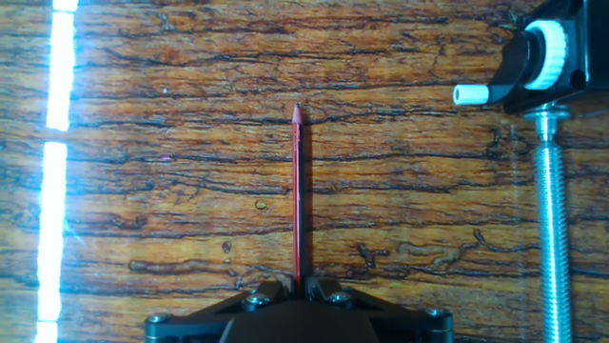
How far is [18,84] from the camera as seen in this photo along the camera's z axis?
266 mm

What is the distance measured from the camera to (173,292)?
0.26m

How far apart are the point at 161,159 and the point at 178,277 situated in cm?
7.3

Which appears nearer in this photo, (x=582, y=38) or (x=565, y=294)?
(x=582, y=38)

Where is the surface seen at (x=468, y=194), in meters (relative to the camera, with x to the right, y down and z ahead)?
(0.100, 0.017, 0.267)

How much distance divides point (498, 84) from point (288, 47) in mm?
123

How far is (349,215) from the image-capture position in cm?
26.6

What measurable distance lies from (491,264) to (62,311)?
0.869 feet

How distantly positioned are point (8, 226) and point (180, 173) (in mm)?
110

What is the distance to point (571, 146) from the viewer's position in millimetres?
268

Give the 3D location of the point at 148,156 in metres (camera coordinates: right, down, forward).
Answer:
(-0.098, -0.007, 0.266)

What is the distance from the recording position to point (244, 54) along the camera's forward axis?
26.7 cm

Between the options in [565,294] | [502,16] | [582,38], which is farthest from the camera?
[502,16]

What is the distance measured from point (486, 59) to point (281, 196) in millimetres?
154

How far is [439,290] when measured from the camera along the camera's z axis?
266mm

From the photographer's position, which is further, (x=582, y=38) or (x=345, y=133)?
(x=345, y=133)

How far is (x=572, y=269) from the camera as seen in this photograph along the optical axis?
0.27m

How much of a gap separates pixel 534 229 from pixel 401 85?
0.12m

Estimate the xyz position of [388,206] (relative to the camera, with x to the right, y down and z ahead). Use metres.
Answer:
(0.051, 0.024, 0.267)

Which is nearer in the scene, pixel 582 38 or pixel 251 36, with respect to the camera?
pixel 582 38

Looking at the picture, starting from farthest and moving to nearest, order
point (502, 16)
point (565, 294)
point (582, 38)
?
point (502, 16) → point (565, 294) → point (582, 38)

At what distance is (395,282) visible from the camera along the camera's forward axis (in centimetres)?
26.6

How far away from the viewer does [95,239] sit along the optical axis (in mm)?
265
